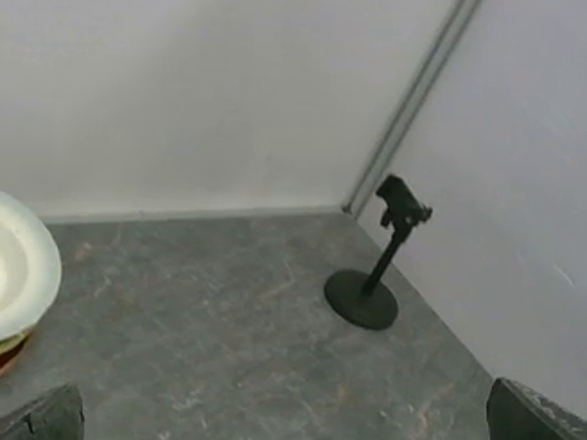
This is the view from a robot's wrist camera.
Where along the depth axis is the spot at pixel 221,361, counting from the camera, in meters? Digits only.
0.800

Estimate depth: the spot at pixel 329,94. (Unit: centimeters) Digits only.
105.2

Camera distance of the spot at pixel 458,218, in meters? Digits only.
1.095

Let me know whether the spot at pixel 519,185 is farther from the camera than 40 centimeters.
yep

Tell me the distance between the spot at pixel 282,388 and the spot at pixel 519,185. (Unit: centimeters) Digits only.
46.3

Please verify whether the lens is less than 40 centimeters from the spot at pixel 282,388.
nope

